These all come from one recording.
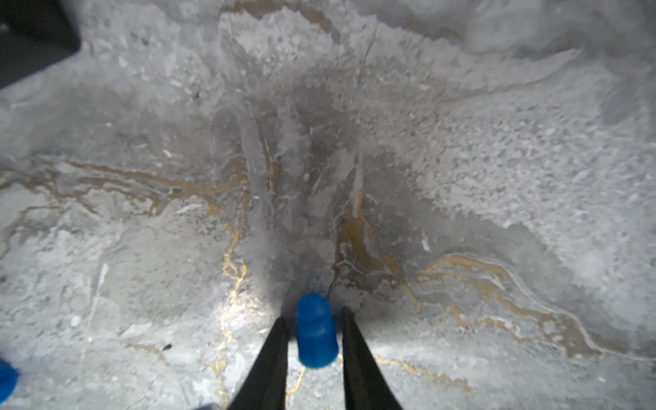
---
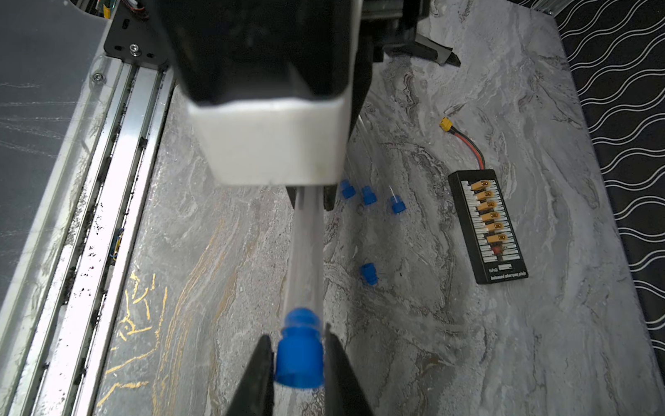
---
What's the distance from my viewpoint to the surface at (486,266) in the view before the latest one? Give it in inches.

4 inches

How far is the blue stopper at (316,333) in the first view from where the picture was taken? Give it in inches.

3 inches

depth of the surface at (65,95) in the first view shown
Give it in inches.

3 inches

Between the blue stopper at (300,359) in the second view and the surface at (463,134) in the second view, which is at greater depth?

the surface at (463,134) in the second view

